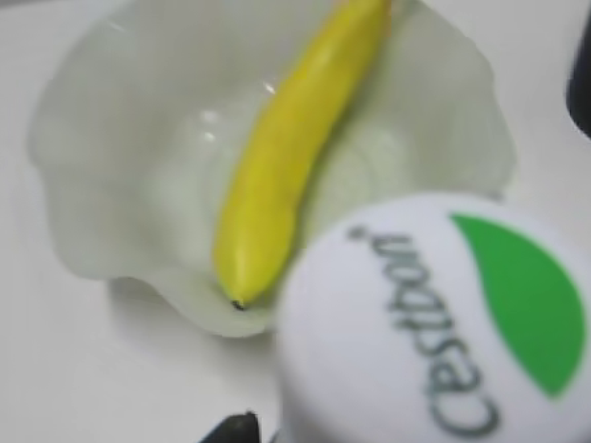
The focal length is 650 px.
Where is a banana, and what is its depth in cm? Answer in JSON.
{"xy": [257, 226], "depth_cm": 28.5}
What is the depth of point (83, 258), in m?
0.27
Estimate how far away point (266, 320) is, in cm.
26.9
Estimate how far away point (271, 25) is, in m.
0.35
